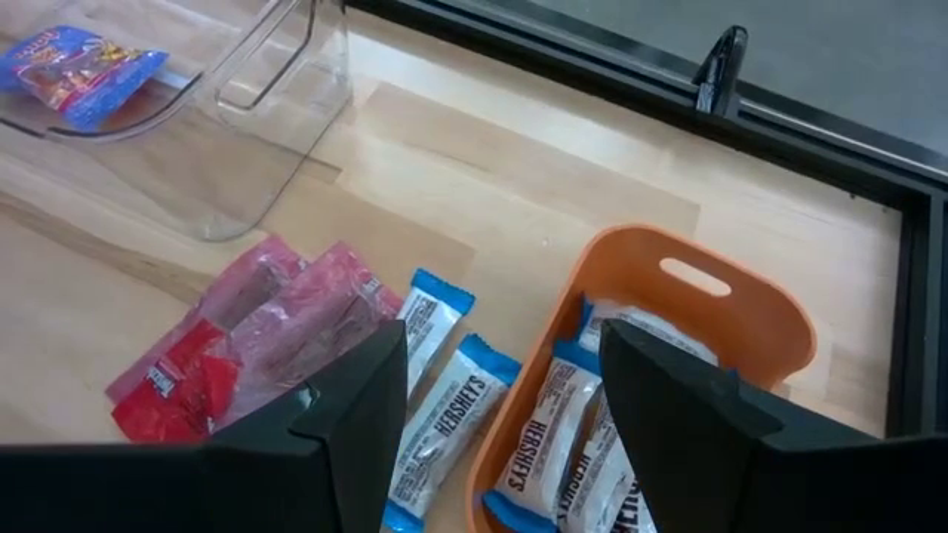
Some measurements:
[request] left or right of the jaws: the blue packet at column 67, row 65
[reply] left
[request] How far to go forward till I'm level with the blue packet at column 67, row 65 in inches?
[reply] 9.1
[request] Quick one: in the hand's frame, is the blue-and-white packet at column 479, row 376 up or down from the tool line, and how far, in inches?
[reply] 3.0 down
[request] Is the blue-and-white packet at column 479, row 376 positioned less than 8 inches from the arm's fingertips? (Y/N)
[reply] Y
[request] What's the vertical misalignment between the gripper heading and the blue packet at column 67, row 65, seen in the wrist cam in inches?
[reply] 2.6 up
